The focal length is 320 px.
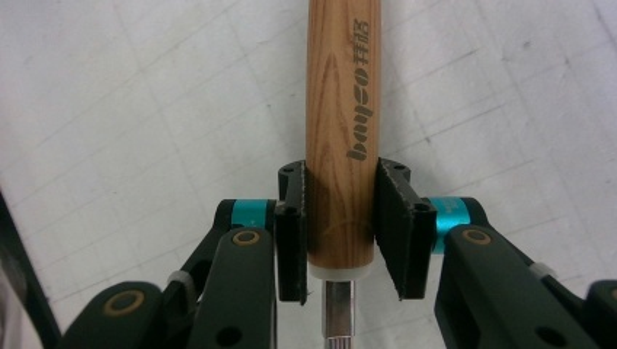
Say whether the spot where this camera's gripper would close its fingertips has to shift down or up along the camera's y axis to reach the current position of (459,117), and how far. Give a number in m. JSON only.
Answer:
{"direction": "up", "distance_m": 0.025}

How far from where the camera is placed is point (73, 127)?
6.07 inches

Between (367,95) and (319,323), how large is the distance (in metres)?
0.088

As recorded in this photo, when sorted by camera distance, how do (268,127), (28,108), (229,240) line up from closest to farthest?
(229,240) → (268,127) → (28,108)

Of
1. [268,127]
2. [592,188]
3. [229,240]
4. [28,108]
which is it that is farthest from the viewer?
[28,108]

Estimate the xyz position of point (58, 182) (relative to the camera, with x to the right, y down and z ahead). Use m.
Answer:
(-0.128, 0.004, 0.161)

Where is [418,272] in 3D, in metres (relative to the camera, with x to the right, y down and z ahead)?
(0.024, 0.021, 0.068)

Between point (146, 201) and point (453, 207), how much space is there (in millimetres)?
130

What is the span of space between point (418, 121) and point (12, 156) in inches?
8.18

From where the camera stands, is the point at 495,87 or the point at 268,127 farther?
the point at 268,127

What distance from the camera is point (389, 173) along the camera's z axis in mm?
81

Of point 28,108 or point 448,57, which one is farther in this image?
point 28,108

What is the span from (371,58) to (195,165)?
87 millimetres

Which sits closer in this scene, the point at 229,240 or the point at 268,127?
the point at 229,240

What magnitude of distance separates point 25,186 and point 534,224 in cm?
23.5

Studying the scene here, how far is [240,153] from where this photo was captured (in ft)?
0.415

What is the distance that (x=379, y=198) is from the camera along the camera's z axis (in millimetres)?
86

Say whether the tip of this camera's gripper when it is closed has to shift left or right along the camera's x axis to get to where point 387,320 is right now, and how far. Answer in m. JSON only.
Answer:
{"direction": "right", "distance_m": 0.020}

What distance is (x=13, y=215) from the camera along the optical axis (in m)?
0.175

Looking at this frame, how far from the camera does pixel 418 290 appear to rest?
2.76 inches

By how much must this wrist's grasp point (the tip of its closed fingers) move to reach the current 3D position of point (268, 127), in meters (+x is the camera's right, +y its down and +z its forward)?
(-0.024, -0.024, 0.009)

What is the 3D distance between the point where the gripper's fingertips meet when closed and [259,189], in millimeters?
31

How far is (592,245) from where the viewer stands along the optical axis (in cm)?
9.3

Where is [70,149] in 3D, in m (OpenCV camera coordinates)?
(-0.119, -0.012, 0.156)

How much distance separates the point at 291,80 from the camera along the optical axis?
4.60 inches

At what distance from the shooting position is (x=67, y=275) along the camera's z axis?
166 millimetres

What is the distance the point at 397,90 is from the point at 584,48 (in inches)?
2.03
